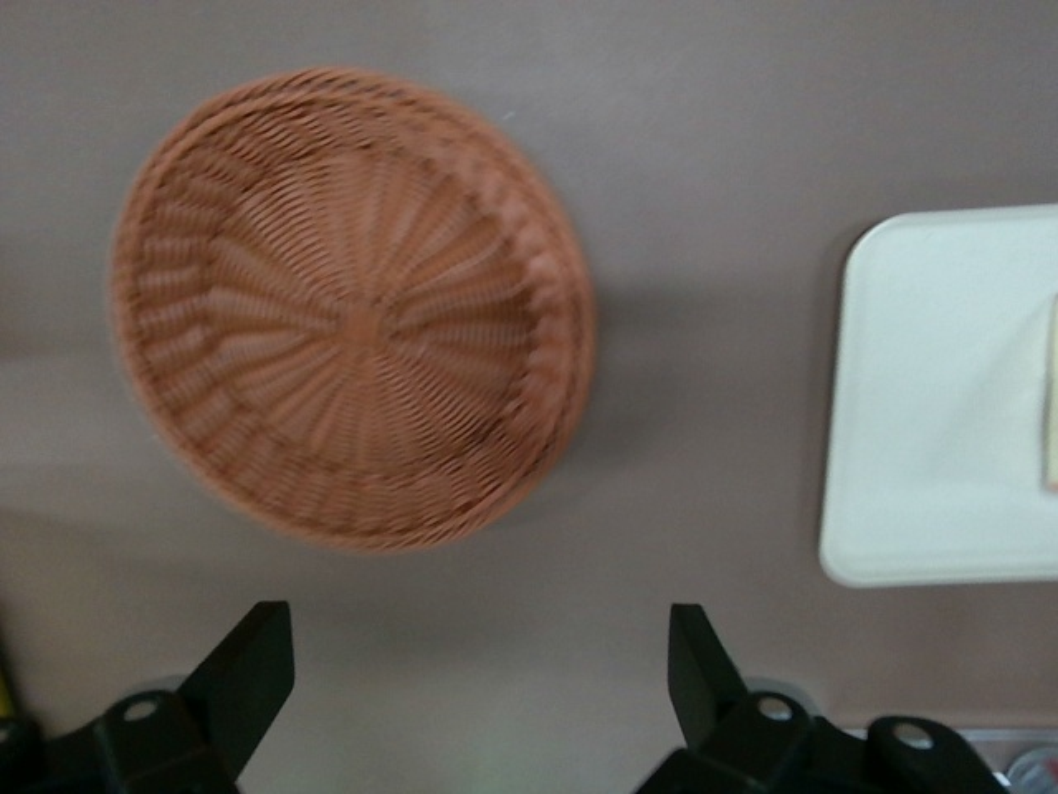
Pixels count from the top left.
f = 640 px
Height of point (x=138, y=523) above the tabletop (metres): 0.000
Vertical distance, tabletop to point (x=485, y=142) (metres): 0.060
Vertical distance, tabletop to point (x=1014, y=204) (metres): 0.000
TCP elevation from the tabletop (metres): 0.290
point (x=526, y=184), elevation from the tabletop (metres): 0.061
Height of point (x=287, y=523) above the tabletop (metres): 0.053
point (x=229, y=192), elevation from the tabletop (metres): 0.020
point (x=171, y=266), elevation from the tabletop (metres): 0.033
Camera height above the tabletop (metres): 0.427
